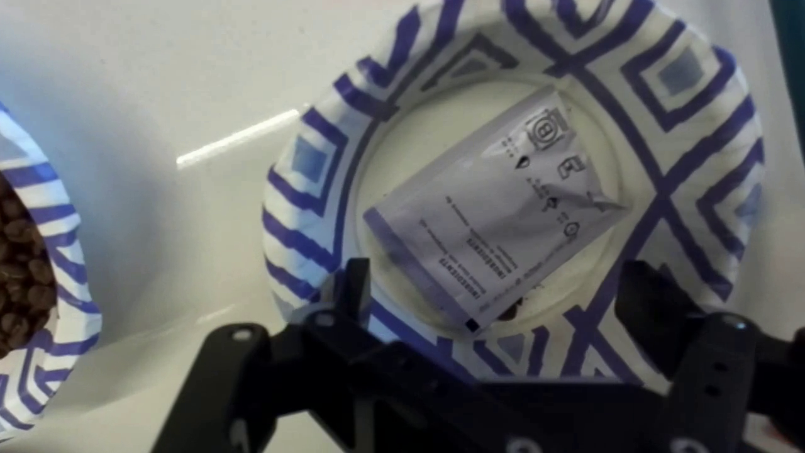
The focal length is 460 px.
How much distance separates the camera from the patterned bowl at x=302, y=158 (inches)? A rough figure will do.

5 in.

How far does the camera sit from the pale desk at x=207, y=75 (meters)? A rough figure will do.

0.15 m.

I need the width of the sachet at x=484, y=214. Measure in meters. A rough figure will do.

0.08 m.

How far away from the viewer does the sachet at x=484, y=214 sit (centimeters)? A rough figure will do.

16 cm.

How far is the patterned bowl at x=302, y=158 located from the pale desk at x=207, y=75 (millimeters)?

51 mm.

